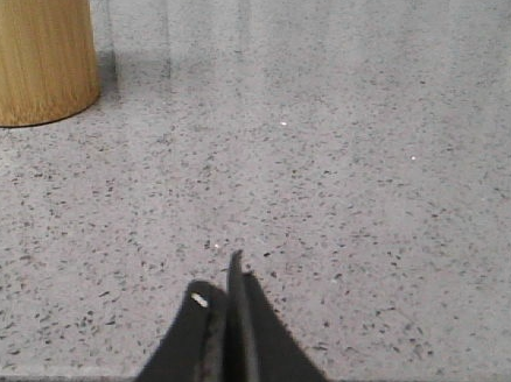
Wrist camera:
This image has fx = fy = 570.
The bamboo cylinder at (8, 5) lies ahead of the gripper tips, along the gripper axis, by 19 centimetres.
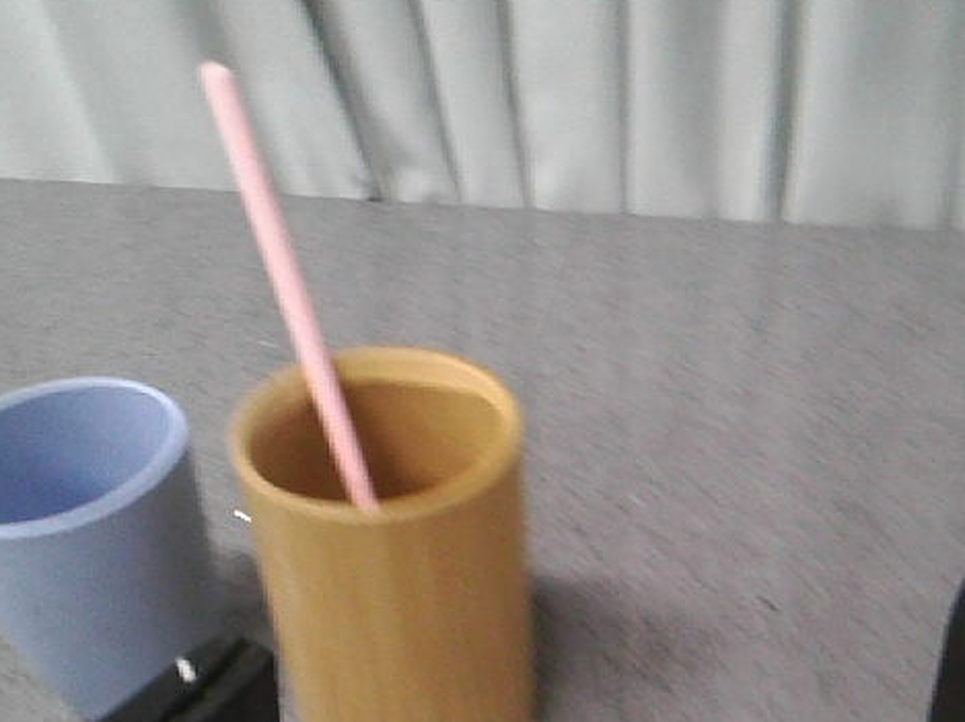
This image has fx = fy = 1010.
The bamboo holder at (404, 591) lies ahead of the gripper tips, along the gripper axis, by 14 centimetres.
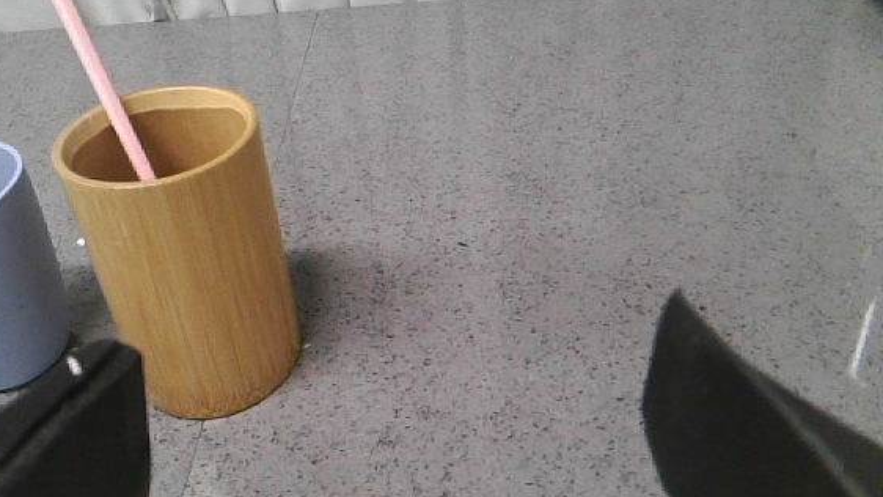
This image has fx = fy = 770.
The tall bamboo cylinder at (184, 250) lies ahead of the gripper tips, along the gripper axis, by 17 centimetres.
